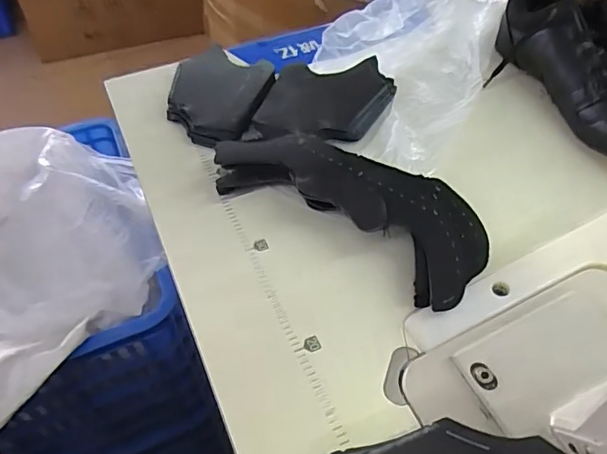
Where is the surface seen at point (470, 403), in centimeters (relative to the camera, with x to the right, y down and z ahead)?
(10.6, 11.3, 32.7)

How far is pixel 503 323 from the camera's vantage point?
1.162ft

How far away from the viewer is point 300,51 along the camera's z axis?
24.36 inches

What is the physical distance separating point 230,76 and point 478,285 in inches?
12.68

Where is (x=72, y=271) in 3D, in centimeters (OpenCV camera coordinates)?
(-28.1, 5.4, 62.5)

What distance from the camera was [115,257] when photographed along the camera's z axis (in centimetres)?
62.3

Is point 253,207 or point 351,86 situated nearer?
point 253,207

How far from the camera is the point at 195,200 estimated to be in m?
0.456

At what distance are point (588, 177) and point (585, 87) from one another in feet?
0.274

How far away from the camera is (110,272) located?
2.044ft

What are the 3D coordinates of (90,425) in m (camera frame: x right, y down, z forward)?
(-0.280, 0.261, 0.675)

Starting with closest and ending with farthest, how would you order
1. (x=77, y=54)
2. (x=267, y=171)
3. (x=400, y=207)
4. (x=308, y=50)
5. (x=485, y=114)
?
1. (x=400, y=207)
2. (x=267, y=171)
3. (x=485, y=114)
4. (x=308, y=50)
5. (x=77, y=54)

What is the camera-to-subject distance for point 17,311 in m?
0.579

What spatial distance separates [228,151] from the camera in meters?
0.469

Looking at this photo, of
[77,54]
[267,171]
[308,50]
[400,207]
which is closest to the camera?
[400,207]

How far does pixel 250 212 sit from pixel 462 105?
241mm

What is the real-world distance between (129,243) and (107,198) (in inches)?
2.35

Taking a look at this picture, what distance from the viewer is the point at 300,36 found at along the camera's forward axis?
2.089 feet

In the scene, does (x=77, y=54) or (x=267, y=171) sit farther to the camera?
(x=77, y=54)

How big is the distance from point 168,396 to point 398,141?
18.49 inches

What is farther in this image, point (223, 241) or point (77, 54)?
point (77, 54)

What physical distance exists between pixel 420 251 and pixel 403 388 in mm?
101

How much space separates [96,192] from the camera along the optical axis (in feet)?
2.006
